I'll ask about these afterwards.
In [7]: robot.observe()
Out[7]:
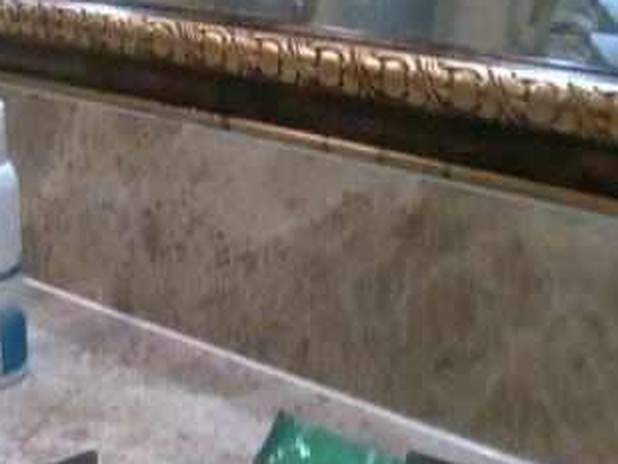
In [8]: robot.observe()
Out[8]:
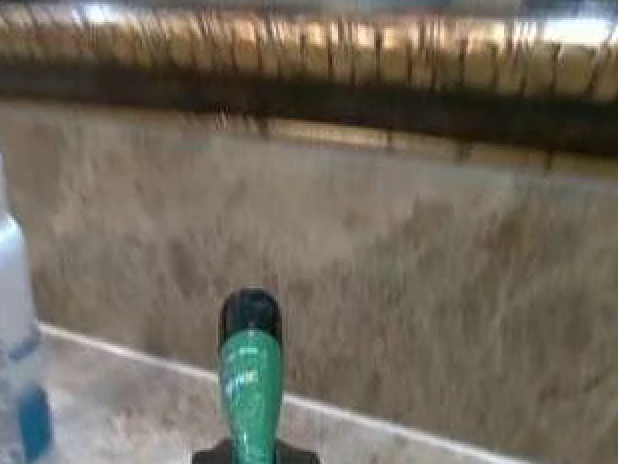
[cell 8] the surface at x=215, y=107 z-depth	378 mm
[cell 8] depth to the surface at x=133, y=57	373 mm
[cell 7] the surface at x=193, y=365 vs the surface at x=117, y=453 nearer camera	the surface at x=117, y=453
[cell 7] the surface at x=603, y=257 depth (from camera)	382 mm
